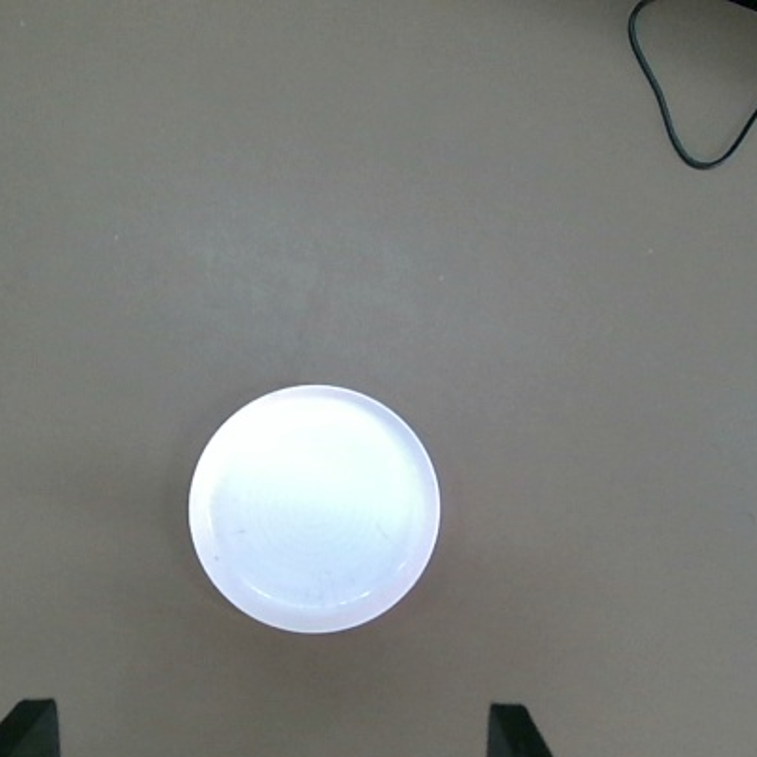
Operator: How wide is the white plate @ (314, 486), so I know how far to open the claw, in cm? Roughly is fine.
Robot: 19cm
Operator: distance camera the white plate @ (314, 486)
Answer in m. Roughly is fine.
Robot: 0.55m
